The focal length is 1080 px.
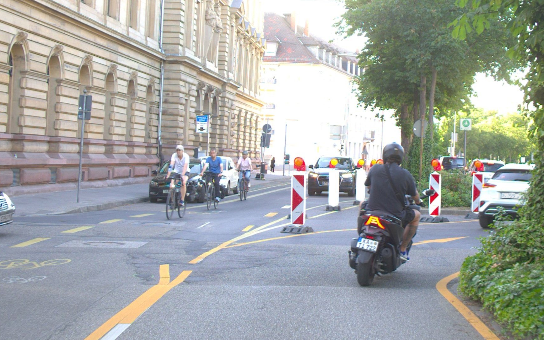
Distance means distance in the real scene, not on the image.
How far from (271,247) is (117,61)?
23.3 m

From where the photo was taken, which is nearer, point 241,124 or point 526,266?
point 526,266

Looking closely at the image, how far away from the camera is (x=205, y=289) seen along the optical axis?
40.3ft

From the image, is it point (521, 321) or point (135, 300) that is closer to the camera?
point (521, 321)

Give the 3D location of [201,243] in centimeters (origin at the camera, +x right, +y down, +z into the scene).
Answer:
(-119, 123, 1819)

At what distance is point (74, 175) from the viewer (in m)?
34.4

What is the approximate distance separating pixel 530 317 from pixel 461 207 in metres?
22.4

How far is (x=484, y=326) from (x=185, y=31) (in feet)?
133

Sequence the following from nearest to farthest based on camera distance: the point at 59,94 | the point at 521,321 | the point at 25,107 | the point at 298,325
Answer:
the point at 521,321
the point at 298,325
the point at 25,107
the point at 59,94

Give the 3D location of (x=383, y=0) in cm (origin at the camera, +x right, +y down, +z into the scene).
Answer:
(340, -512, 3291)

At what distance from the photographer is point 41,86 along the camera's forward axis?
31.4 metres

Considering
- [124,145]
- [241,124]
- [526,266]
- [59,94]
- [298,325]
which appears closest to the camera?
[298,325]

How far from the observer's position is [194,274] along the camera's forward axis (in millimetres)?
13813

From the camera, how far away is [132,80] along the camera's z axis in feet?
139

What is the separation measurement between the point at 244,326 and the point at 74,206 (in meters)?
18.7

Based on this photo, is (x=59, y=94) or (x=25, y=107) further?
(x=59, y=94)

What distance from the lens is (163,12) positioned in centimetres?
4802

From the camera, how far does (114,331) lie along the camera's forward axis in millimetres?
9424

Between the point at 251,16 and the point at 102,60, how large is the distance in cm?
3529

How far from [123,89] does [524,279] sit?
1280 inches

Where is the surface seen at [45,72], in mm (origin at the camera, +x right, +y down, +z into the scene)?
(-6626, -2834, 31629)

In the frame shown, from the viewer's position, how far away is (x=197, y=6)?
51743 millimetres

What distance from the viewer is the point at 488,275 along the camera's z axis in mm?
11190
